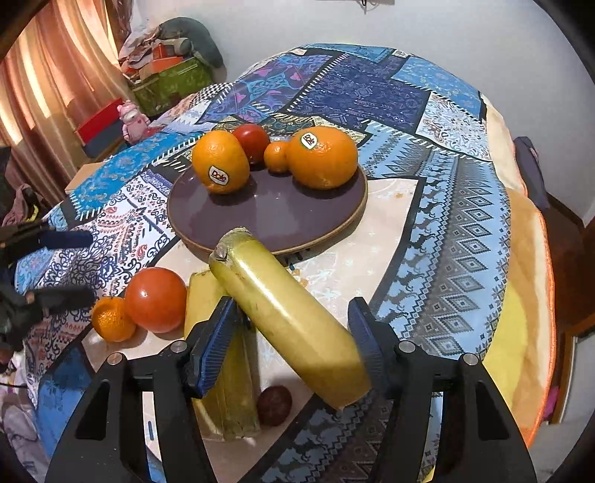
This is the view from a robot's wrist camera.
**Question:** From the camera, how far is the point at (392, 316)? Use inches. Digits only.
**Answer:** 5.1

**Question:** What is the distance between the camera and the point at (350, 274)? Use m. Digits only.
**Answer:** 0.154

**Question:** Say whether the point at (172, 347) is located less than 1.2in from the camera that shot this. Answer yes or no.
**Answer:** No

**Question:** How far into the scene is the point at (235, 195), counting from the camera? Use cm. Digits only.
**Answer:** 22.0

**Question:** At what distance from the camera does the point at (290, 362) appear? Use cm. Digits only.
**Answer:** 10.1

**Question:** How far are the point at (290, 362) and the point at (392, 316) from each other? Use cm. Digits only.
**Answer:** 7.0

